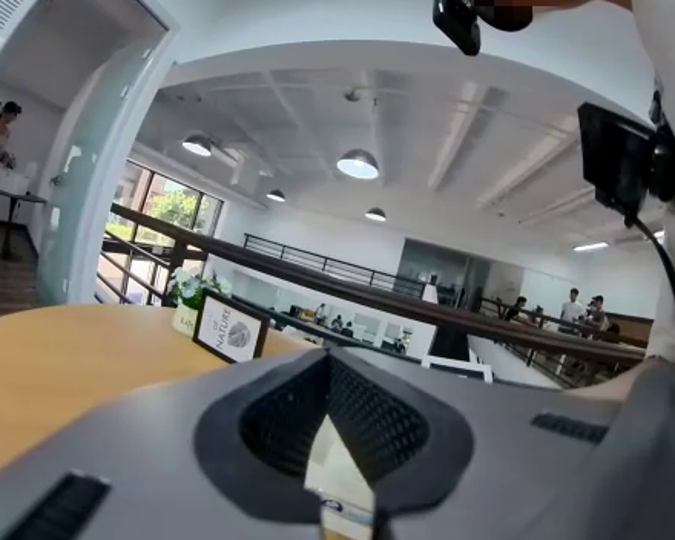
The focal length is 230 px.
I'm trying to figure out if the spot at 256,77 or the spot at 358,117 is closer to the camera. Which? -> the spot at 256,77
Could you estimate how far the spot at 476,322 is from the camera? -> 0.7 metres
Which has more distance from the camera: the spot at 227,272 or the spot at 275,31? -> the spot at 227,272
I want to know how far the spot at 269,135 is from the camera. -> 4.2 metres
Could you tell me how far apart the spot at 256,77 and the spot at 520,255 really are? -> 6.7 metres
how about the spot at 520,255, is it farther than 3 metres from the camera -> yes
